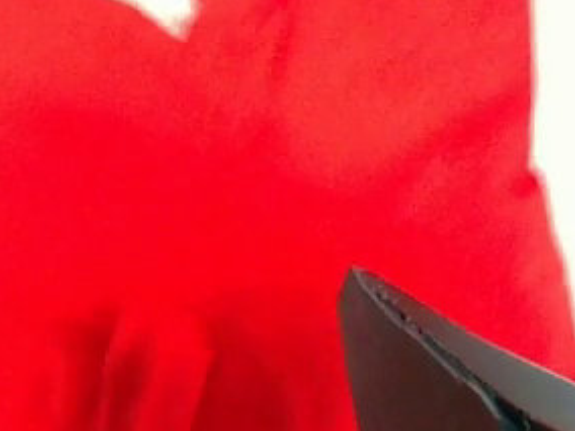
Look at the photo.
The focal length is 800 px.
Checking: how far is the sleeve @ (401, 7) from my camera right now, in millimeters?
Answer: 246
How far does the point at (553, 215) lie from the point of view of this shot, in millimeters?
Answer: 263
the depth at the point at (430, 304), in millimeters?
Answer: 259
